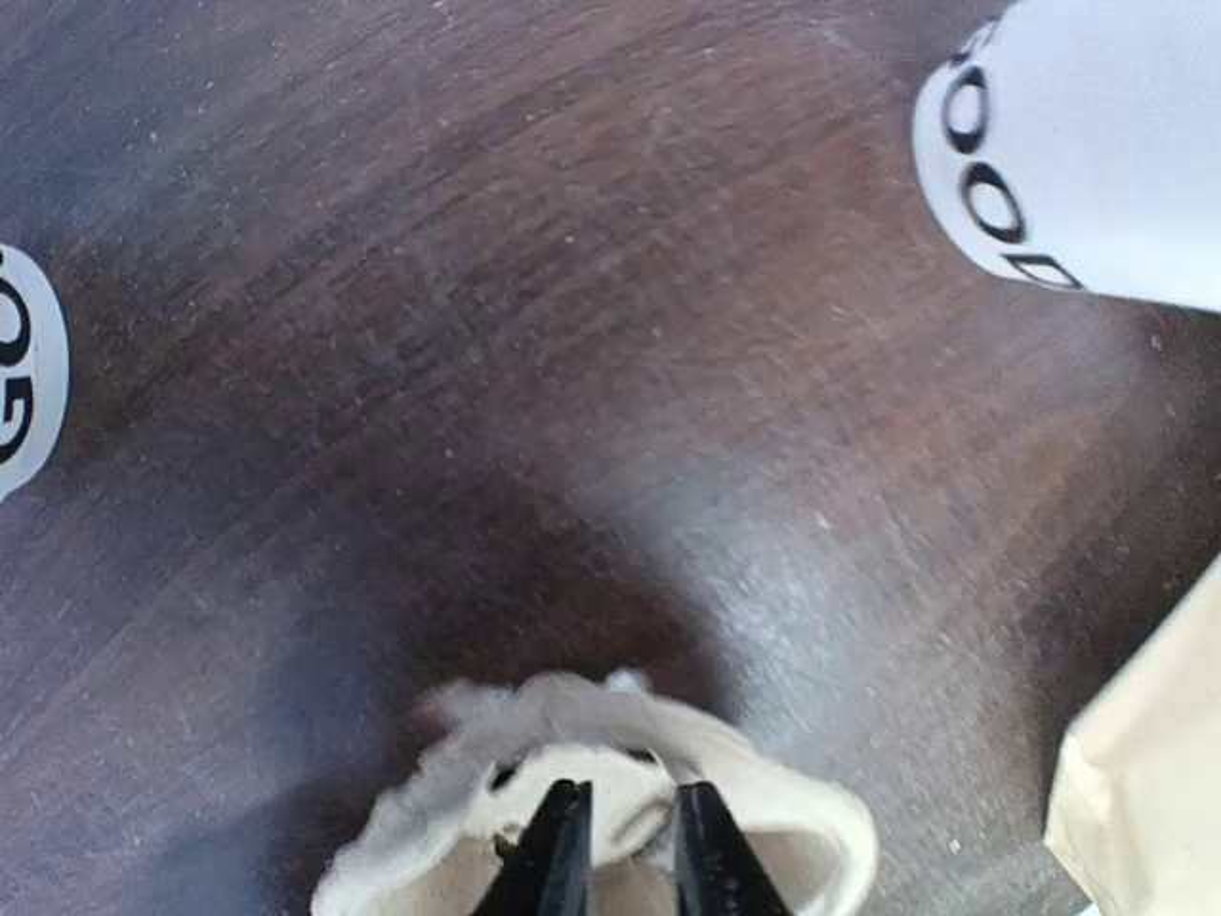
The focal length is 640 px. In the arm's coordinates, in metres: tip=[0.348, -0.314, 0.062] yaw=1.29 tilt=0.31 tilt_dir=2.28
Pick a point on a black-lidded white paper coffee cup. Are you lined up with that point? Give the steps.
Black-lidded white paper coffee cup: pixel (1065, 134)
Spot straight below the gripper: (597, 675)
Offset right in the picture ≈ 0.072 m
Offset up in the picture ≈ 0.111 m
Picture right, in the arm's axes = (cos(yaw), sin(yaw)) = (cos(1.29), sin(1.29)) = (0.277, 0.961)
Picture up, in the arm's axes = (-sin(yaw), cos(yaw)) = (-0.961, 0.277)
Move = offset right × picture right + offset up × picture up = 0.072 × (0.277, 0.961) + 0.111 × (-0.961, 0.277) = (-0.087, 0.100) m
Goal = tip + move = (0.348, -0.314) + (-0.087, 0.100) = (0.261, -0.214) m
Distance to move = √((-0.087)² + 0.100²) = 0.133 m
Lined up (within 0.02 m)? 0.133 ≥ 0.02, so no
